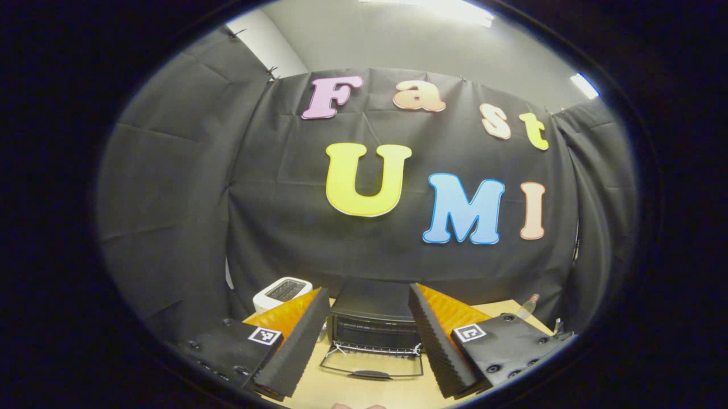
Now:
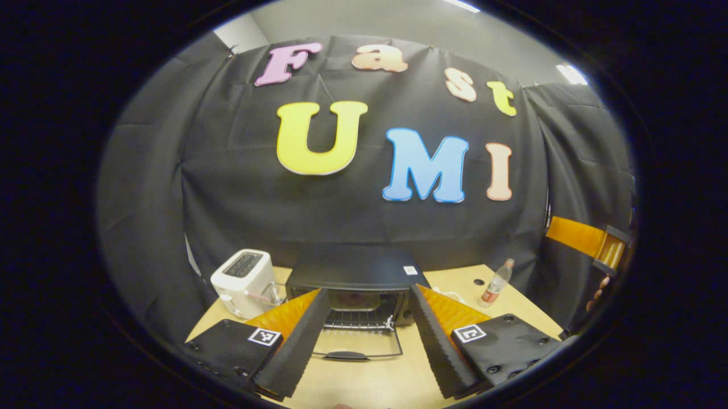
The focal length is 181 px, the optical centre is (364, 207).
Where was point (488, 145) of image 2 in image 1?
[523, 185]
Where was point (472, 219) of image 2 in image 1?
[505, 259]
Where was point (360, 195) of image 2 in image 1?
[402, 237]
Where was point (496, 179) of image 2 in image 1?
[529, 219]
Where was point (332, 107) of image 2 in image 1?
[378, 149]
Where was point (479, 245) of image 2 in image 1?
[509, 282]
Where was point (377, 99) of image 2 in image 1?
[419, 141]
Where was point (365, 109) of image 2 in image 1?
[409, 153]
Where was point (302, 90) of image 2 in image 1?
[349, 129]
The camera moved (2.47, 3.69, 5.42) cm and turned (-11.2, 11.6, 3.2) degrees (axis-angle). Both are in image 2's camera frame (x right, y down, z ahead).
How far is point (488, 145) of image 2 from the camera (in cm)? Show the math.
Same point in image 1: (523, 185)
Lens distortion: too large to triangulate
Depth by eye ≈ 66.0 cm
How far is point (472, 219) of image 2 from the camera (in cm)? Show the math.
Same point in image 1: (505, 259)
Lens distortion: too large to triangulate
Depth by eye ≈ 72.6 cm
